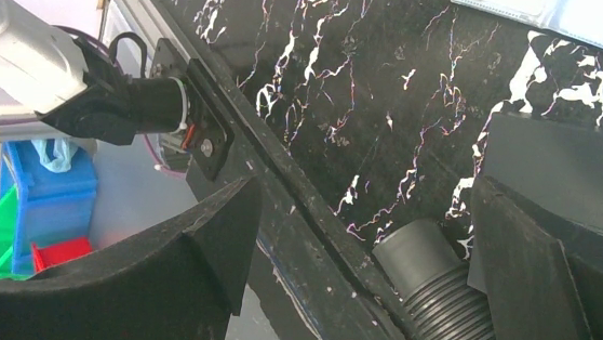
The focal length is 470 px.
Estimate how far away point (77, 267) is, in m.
0.076
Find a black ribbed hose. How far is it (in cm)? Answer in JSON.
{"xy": [426, 271], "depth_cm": 27.2}
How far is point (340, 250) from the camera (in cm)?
37.7
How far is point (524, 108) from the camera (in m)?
0.262
